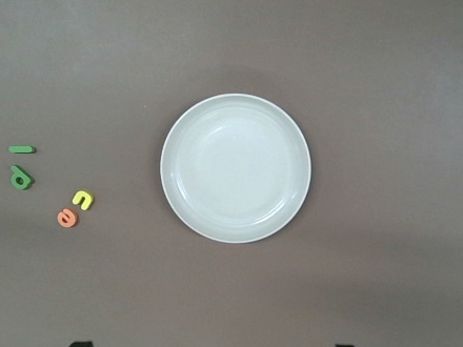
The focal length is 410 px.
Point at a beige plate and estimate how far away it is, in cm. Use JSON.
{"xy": [236, 167], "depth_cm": 55.8}
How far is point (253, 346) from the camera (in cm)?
61.6
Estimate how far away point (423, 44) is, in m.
0.526
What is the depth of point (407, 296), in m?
0.594
